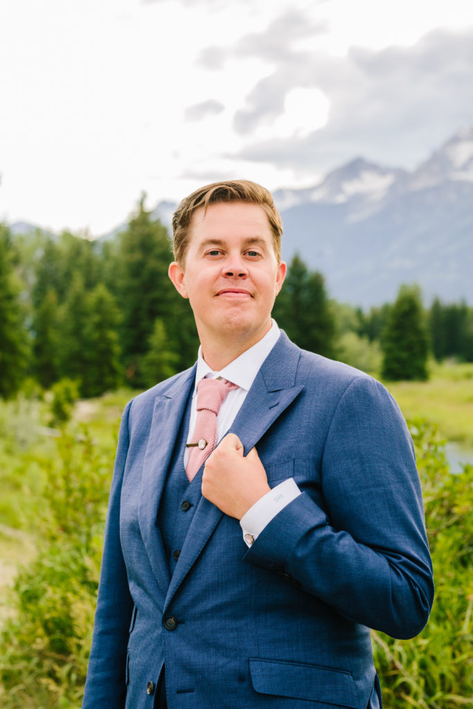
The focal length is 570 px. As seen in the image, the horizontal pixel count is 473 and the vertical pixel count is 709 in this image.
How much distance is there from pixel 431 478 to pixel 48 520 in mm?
3558

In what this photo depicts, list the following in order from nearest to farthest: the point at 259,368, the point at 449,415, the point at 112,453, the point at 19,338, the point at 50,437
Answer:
the point at 259,368 → the point at 112,453 → the point at 50,437 → the point at 19,338 → the point at 449,415

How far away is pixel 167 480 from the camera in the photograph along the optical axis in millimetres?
1879

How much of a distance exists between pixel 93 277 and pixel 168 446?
118ft

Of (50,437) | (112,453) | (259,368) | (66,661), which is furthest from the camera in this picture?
(50,437)

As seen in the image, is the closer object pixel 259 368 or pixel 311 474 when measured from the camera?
pixel 311 474

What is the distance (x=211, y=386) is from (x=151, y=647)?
2.77 ft

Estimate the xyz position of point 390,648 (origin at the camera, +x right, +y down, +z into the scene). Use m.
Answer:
(0.91, 1.75, 3.38)

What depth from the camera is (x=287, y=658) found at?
1.56m

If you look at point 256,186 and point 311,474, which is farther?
point 256,186

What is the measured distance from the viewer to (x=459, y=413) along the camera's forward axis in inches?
1211

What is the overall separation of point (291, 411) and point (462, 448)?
22756mm

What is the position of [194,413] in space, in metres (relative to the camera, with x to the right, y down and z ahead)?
(-0.15, 0.21, 2.06)

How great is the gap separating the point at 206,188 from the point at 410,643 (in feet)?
9.39

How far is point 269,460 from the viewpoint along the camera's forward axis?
5.49ft

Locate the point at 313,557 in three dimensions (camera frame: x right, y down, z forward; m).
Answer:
(0.20, 0.53, 1.47)

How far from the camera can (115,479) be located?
2.27 m

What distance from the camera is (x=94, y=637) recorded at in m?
2.11

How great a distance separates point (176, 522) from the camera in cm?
179

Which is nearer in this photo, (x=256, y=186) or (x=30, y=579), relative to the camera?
(x=256, y=186)

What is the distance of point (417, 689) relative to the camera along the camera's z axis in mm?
3045

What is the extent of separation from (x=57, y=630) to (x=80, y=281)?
30.2 m

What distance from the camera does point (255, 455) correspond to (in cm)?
165
